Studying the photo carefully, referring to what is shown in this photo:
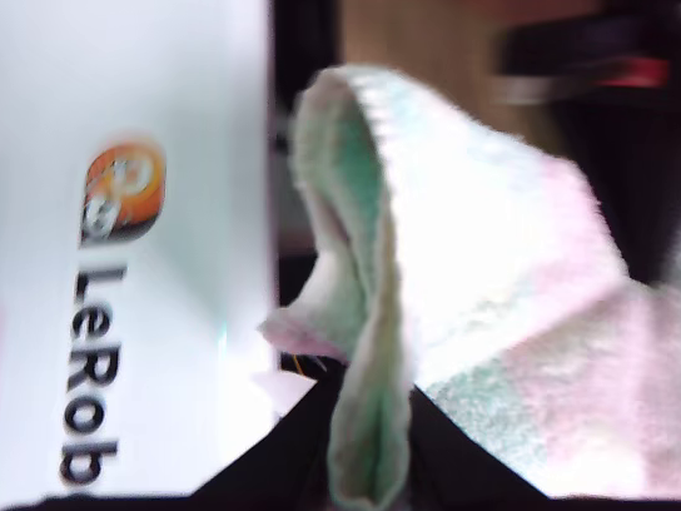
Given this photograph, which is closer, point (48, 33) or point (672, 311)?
point (672, 311)

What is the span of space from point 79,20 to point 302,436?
265 mm

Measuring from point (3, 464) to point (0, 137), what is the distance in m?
0.14

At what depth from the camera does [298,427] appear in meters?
0.10

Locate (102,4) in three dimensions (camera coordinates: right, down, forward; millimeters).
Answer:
(-117, -123, 284)

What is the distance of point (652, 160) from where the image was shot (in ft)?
0.62

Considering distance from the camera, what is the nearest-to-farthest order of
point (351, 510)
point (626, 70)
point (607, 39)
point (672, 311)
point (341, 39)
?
point (351, 510), point (607, 39), point (626, 70), point (672, 311), point (341, 39)

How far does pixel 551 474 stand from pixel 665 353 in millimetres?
65

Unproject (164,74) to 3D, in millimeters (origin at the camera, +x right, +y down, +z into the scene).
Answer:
(-82, -84, 268)

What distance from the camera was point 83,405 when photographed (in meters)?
0.22

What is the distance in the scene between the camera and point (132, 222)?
9.59 inches

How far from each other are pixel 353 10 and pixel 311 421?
9.04 inches

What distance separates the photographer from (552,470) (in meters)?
0.19

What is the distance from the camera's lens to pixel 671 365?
20.7cm

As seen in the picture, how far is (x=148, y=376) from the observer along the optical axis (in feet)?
0.74

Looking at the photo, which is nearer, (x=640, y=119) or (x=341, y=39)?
(x=640, y=119)

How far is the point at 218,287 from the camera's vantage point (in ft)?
0.77

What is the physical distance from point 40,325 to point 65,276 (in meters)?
0.02

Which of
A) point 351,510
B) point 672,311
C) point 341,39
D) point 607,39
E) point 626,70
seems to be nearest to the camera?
point 351,510

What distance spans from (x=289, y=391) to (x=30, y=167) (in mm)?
153

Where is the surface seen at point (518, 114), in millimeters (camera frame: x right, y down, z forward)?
(78, -61, 247)

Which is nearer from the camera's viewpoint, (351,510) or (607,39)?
(351,510)

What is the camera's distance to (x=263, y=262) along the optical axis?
0.780 ft
